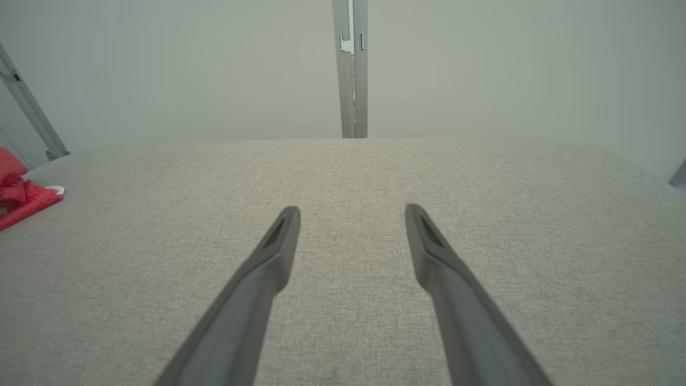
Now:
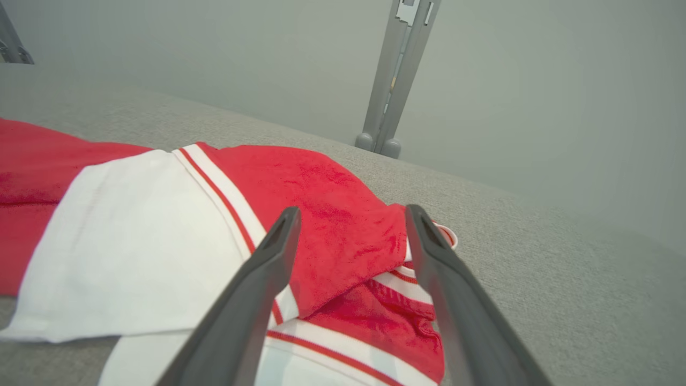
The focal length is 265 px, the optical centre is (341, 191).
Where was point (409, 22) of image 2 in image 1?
[351, 52]
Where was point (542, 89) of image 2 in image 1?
[460, 70]
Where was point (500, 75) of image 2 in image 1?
[427, 68]
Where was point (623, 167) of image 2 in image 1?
[546, 107]
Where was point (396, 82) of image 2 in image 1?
[355, 95]
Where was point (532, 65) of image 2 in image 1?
[445, 55]
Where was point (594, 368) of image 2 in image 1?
[488, 194]
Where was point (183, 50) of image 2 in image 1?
[193, 116]
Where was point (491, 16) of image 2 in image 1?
[405, 32]
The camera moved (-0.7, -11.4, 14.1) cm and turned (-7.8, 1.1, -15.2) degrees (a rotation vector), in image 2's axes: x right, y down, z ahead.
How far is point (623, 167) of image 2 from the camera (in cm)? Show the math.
Match in image 1: (546, 107)
Lens distortion: too large to triangulate
Depth ≈ 51.9 cm
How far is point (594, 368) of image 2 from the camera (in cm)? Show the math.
Match in image 1: (488, 194)
Lens distortion: too large to triangulate
Depth ≈ 16.8 cm
